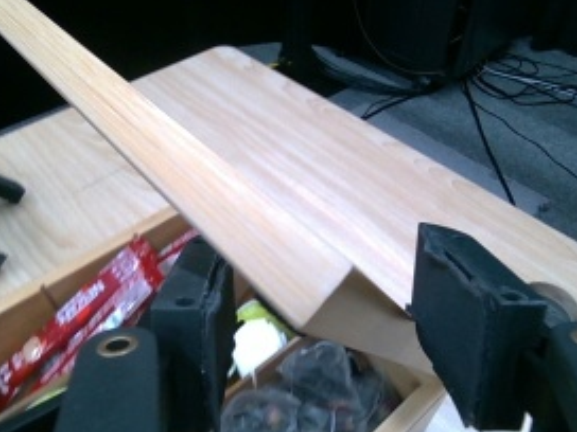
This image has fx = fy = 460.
Input: Which is farther from the spot the photo was taken from, the point at <28, 350> or the point at <191, 333>?
(A) the point at <191, 333> (B) the point at <28, 350>
Output: (B)
Input: Estimate the distance between the camera and the point at <13, 104>.
(A) 114 cm (B) 64 cm (C) 202 cm
Output: (A)
Input: Depth reading at the point at <177, 250>?
(A) 281 cm (B) 35 cm (C) 140 cm (D) 70 cm
Output: (B)
Input: Estimate the distance between the camera and the point at <264, 138>.
(A) 86 cm (B) 32 cm (C) 53 cm (D) 141 cm
Output: (C)
